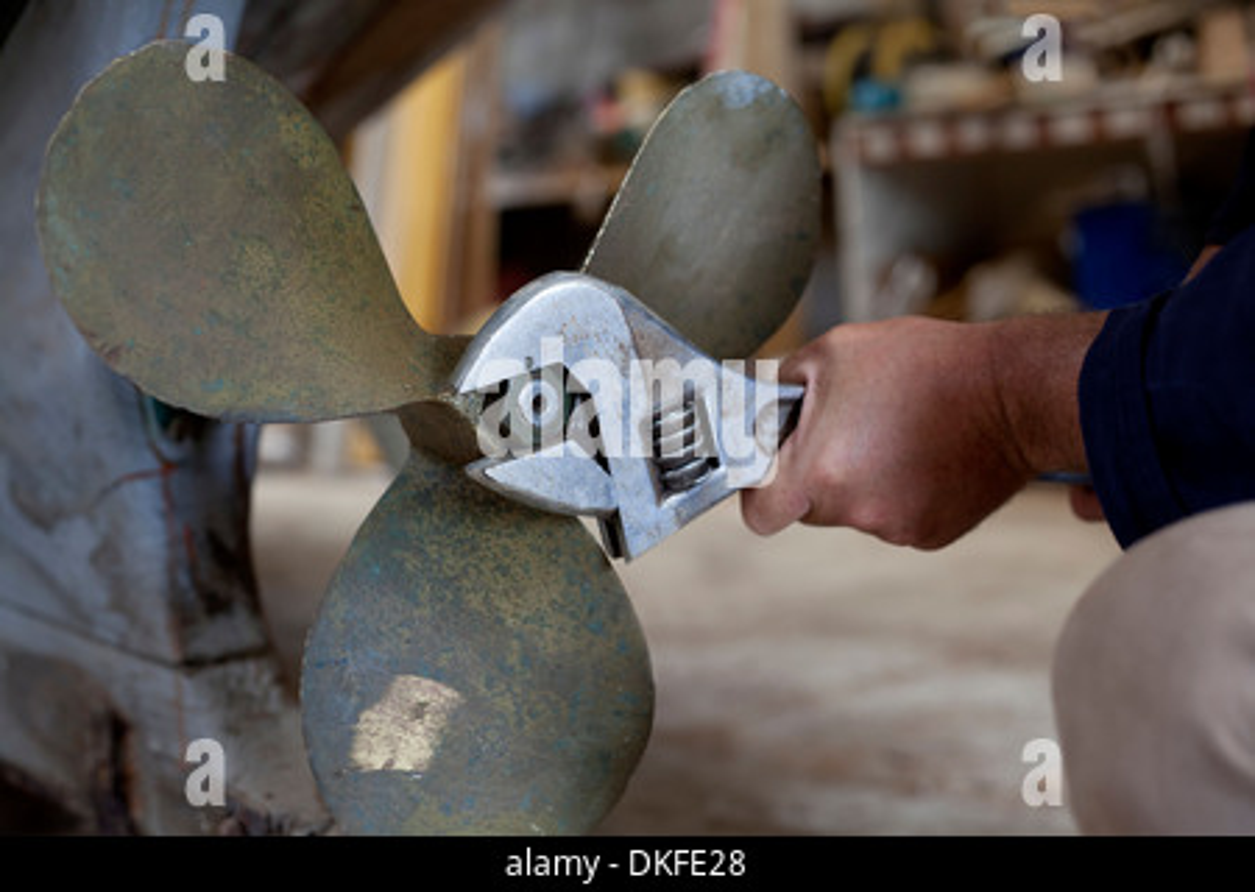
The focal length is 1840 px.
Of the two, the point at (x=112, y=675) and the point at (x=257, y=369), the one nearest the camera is the point at (x=257, y=369).
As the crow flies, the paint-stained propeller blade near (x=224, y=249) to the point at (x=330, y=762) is 21.5 cm.
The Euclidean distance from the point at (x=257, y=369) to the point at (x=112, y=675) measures 22.2 cm.
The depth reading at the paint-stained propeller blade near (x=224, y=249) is 72.4 cm.
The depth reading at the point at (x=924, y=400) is 77.4 cm.
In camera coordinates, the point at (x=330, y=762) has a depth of 76.3 cm.
